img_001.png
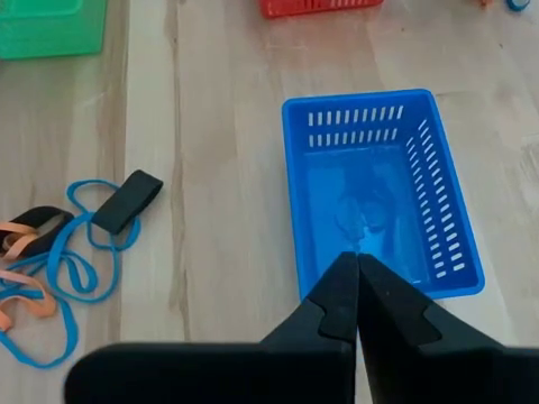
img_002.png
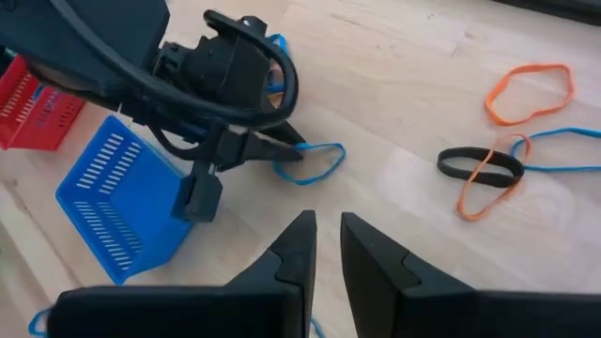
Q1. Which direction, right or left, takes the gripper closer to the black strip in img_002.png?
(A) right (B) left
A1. (A)

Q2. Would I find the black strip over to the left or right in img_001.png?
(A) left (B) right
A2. (A)

